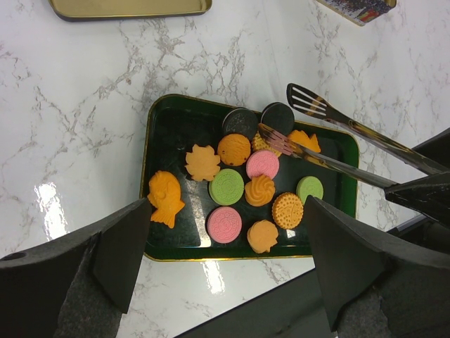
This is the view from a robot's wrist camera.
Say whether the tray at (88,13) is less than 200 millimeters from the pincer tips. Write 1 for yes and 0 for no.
0

